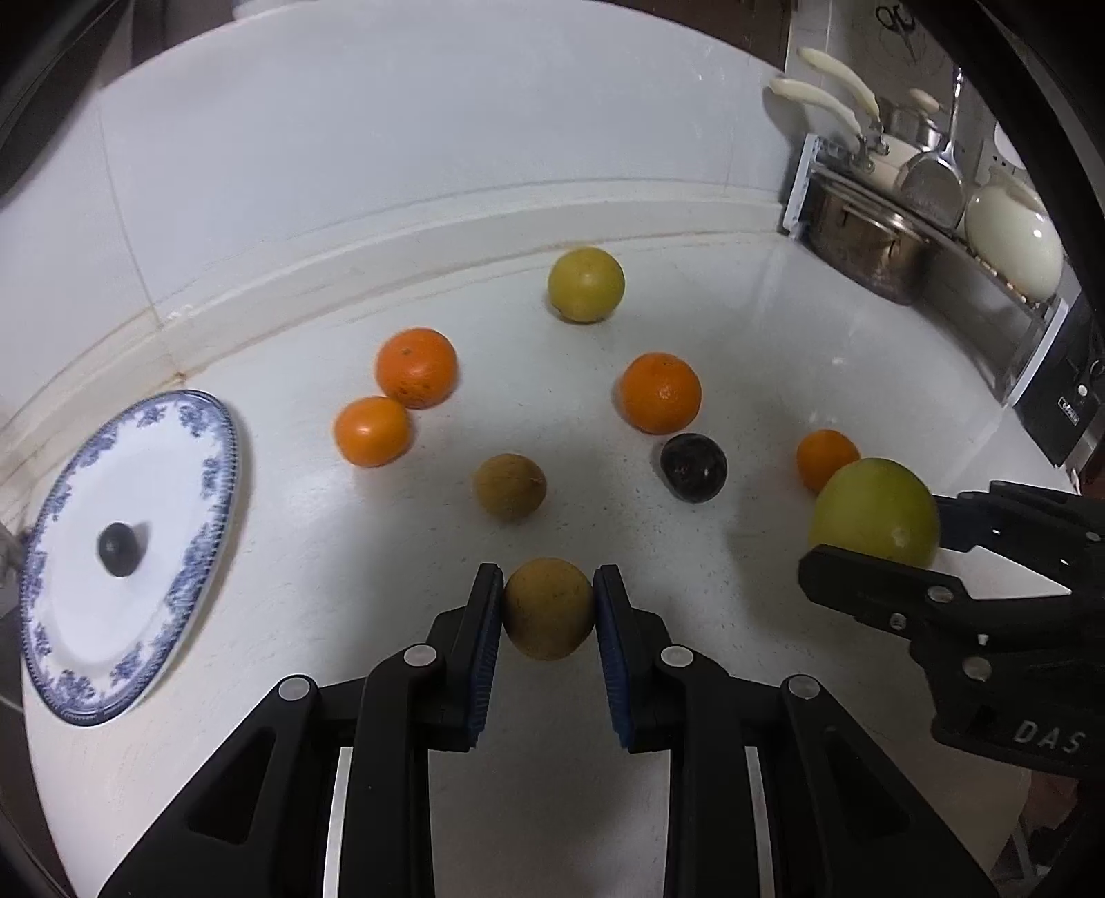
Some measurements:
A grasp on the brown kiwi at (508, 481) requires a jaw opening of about 27 mm.
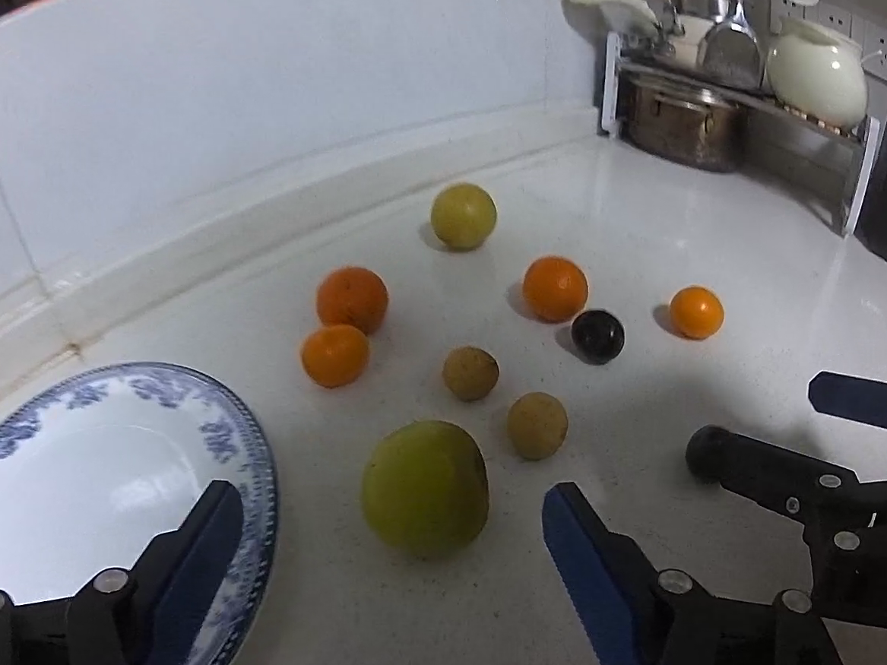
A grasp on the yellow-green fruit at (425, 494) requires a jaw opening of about 43 mm.
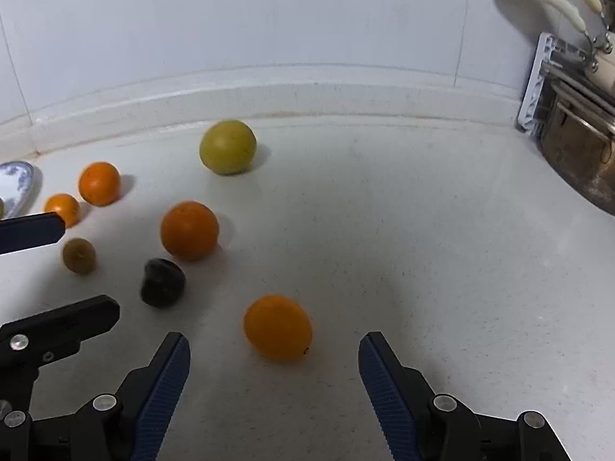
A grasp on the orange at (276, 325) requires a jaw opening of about 37 mm.
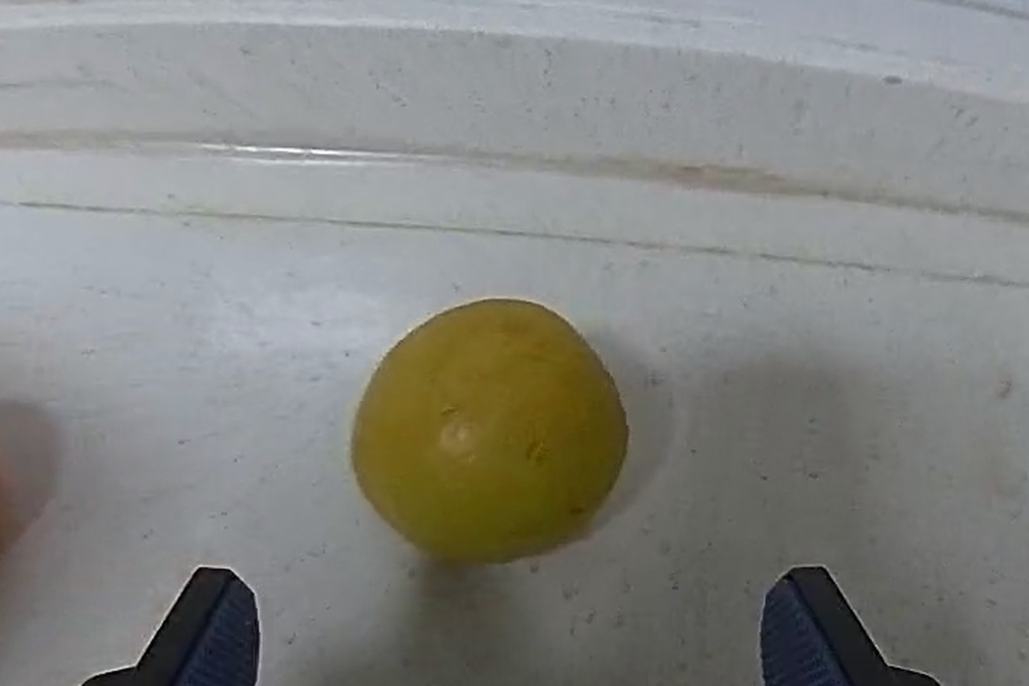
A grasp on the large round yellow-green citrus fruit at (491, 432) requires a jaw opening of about 48 mm.
